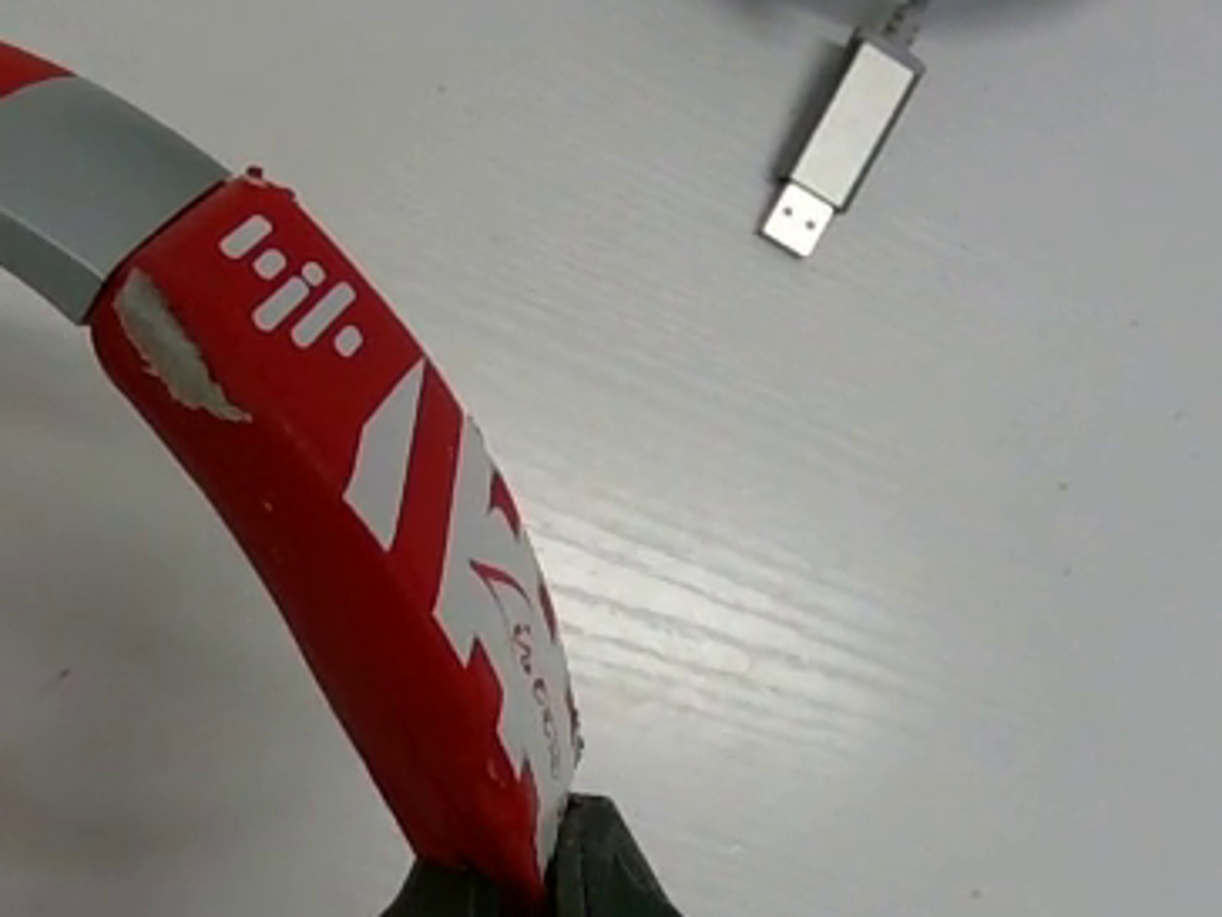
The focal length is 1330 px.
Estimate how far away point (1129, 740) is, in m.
0.313
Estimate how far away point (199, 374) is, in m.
0.094
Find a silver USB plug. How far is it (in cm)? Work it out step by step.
Pixel: (877, 82)
Edges: (782, 243), (897, 42)
Apparent span = √((897 - 782)² + (243 - 42)²) = 232 px
Physical span ≈ 4.8 cm
Distance from the camera = focal length · physical span / apparent span = 1330 · 4.8 / 232 = 27.5 cm
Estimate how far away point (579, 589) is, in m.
0.284
